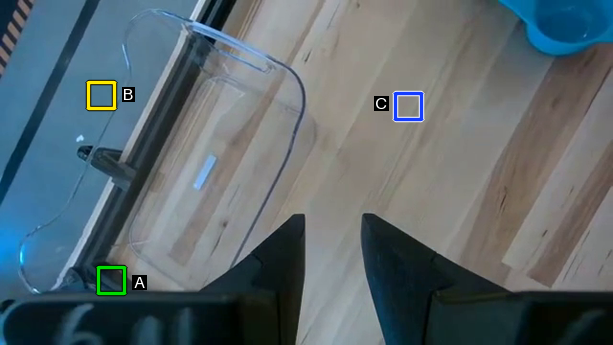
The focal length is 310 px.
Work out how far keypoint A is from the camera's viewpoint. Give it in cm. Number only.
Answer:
34.2
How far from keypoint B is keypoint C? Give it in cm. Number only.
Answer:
159.1
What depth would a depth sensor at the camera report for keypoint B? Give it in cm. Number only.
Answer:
144.0
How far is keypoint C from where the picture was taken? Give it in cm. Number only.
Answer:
30.3
